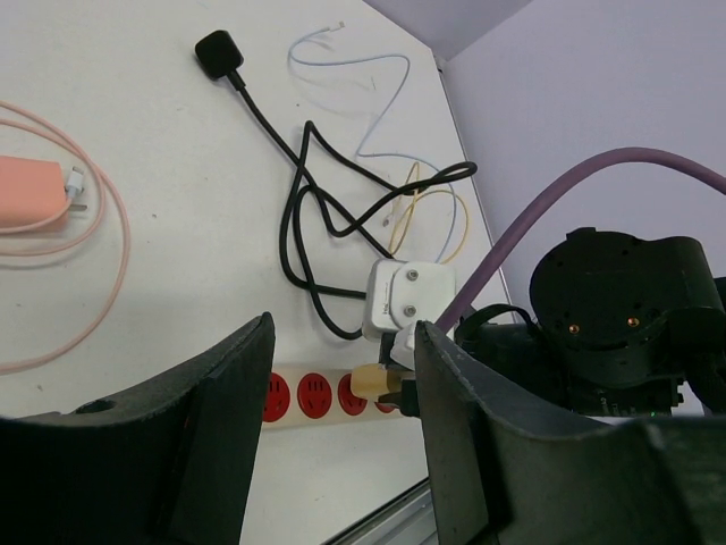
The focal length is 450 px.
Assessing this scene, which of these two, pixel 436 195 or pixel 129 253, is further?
pixel 436 195

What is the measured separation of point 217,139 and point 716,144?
0.70m

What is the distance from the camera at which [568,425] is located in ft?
0.22

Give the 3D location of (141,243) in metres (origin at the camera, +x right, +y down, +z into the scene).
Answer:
(-0.164, -0.024, 0.328)

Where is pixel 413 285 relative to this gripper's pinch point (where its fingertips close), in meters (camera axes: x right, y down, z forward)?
(0.033, -0.012, 0.081)

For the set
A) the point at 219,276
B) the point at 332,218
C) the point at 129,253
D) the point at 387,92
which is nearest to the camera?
the point at 129,253

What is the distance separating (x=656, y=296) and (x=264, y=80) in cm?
43.9

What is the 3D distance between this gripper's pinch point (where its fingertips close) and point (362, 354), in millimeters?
324

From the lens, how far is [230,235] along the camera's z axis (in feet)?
1.28

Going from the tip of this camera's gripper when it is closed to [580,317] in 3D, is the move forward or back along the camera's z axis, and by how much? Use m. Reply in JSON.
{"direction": "forward", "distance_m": 0.040}

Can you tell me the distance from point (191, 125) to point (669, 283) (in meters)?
0.38

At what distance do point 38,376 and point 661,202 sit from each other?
0.81 meters

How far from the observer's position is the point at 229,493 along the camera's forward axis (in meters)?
0.10

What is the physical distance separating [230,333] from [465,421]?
0.31 metres

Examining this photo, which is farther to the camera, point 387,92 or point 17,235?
point 387,92

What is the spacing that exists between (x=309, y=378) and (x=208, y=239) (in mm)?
144

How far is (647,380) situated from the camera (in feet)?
0.67

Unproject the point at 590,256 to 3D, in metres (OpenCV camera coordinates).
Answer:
(0.103, -0.009, 0.198)

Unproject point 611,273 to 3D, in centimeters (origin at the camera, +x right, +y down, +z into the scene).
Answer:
(10.8, -0.1, 19.0)

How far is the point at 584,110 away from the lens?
76.6cm

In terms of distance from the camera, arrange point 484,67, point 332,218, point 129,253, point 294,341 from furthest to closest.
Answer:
1. point 484,67
2. point 332,218
3. point 294,341
4. point 129,253

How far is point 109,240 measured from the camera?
1.023ft

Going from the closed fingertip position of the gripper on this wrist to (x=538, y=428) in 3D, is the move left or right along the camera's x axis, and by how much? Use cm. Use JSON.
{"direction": "right", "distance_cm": 3.1}

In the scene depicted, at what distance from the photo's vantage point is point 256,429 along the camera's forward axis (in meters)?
0.13

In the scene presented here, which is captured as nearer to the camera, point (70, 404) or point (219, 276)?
point (70, 404)

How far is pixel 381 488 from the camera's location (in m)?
0.43

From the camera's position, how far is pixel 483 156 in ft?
2.92
